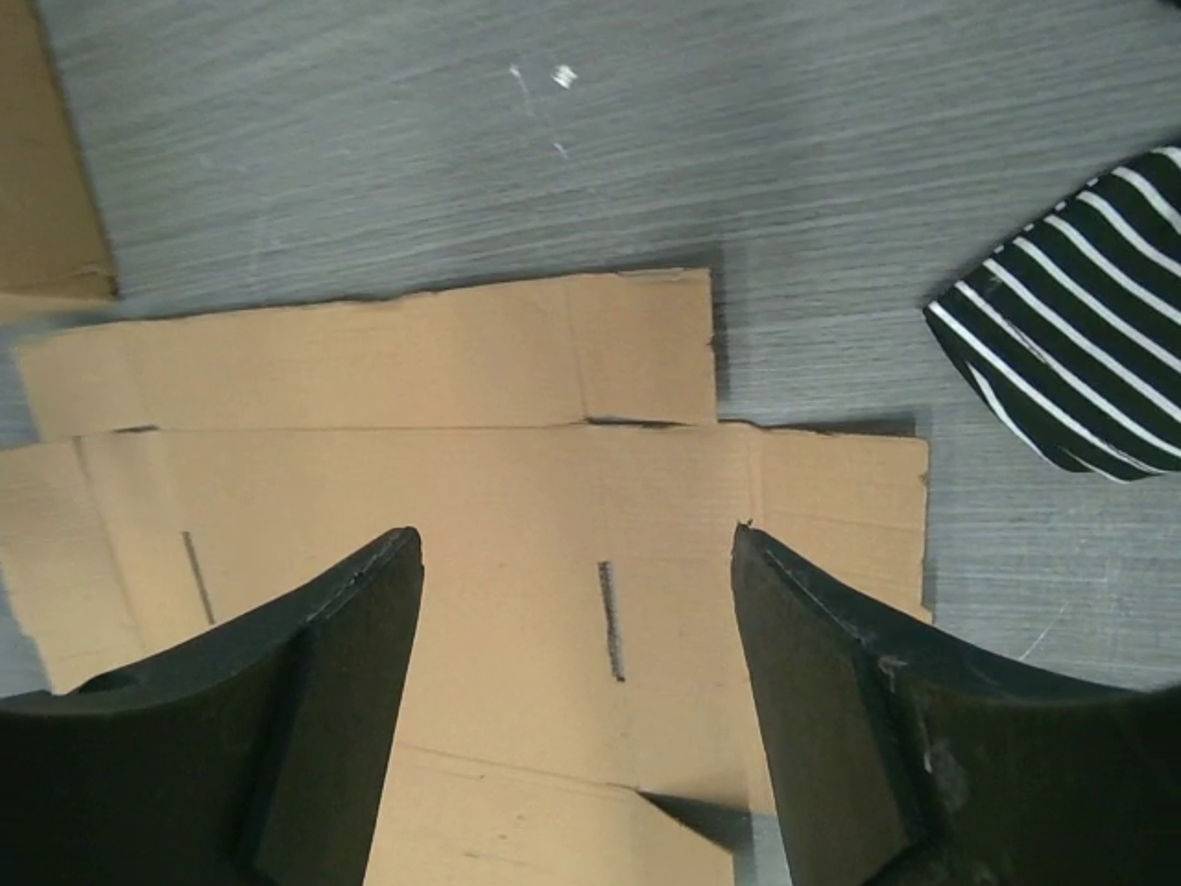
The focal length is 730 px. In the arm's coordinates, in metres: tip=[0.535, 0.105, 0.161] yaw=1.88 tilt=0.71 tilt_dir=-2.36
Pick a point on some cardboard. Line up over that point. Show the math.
Cardboard: at (56, 257)
Spot straight below the gripper: (709, 413)
Error right in the image: about -0.307 m
Error up in the image: about 0.058 m
Image right, in the arm's axes = (cos(yaw), sin(yaw)) = (cos(1.88), sin(1.88)) = (-0.304, 0.953)
Image up, in the arm's axes = (-sin(yaw), cos(yaw)) = (-0.953, -0.304)
Move = error right * image right + error up * image up = -0.307 * (-0.304, 0.953) + 0.058 * (-0.953, -0.304) = (0.038, -0.310) m
Goal = tip + move = (0.535, 0.105) + (0.038, -0.310) = (0.573, -0.205) m
Length of the move = sqrt(0.038^2 + (-0.310)^2) = 0.312 m
Lined up already (within 0.02 m)? 0.312 >= 0.02, so no
